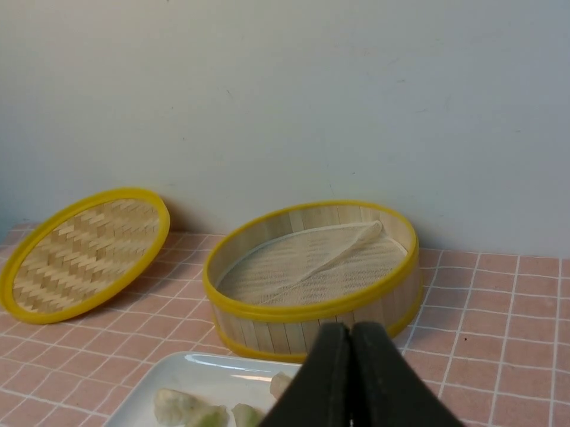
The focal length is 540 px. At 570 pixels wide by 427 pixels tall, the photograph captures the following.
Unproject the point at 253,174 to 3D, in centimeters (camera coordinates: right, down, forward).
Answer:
(-4.6, -5.8, 81.1)

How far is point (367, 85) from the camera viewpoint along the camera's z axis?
66.4 cm

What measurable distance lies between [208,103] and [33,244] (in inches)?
14.65

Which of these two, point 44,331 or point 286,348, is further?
point 44,331

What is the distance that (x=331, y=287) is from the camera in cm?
63.7

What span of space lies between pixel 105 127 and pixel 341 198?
0.412 meters

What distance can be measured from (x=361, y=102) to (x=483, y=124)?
153mm

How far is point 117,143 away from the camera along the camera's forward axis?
91.0 cm

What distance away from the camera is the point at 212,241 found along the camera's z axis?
0.880 m

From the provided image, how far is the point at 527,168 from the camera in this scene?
618 millimetres

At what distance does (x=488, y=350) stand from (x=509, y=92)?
0.286 m

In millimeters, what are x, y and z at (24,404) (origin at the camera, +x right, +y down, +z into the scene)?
(-280, 206, 607)

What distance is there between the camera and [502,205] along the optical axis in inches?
25.72

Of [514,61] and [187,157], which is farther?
[187,157]

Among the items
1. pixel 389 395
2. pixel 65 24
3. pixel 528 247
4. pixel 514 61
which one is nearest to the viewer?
pixel 389 395

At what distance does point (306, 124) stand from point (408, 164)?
148 mm

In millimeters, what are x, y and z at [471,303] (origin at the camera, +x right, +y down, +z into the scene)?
(213, 104, 599)

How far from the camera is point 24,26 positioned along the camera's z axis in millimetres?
883

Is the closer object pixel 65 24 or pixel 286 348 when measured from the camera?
pixel 286 348

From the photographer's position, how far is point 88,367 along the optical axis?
2.106 ft

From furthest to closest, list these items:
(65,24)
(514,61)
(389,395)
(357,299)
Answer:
(65,24) → (514,61) → (357,299) → (389,395)

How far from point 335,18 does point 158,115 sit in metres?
0.330

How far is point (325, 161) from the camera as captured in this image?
0.743 m
